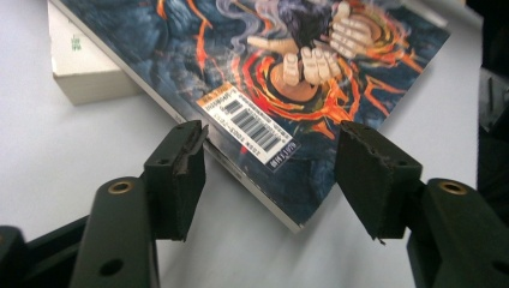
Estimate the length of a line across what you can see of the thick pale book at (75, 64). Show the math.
Real size ≈ 2.6 cm
Edges: (57, 83), (95, 45)
Size in pixels = √((95 - 57)² + (83 - 45)²) = 54 px
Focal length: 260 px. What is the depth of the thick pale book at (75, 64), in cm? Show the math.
Distance from the camera = focal length × real size / size in pixels = 260 × 2.6 / 54 = 12.5 cm
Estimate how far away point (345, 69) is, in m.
0.147
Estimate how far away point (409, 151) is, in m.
0.151
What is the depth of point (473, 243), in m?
0.048
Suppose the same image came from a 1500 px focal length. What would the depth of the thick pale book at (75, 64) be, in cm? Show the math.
Distance from the camera = focal length × real size / size in pixels = 1500 × 2.6 / 54 = 72.2 cm
